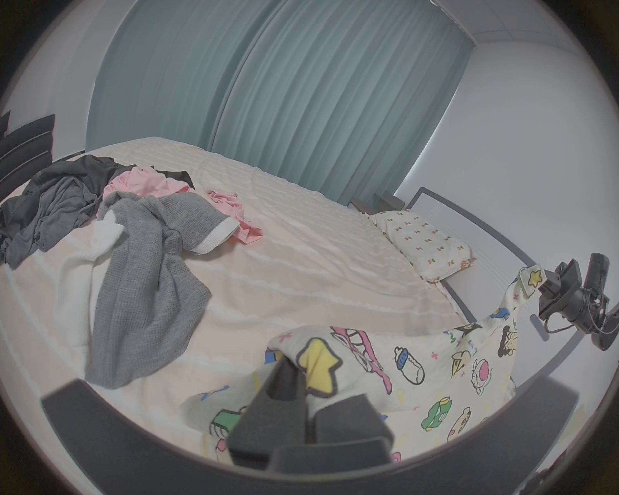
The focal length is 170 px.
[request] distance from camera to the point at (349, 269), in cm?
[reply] 46.6 centimeters
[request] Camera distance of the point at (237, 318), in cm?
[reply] 21.4 centimeters
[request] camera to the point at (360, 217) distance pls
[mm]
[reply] 1091 millimeters
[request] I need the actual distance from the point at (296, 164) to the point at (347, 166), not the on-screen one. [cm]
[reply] 43.2 centimeters
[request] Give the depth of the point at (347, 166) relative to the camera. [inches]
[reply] 51.5 inches
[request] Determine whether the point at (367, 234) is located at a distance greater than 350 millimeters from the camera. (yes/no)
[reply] Yes
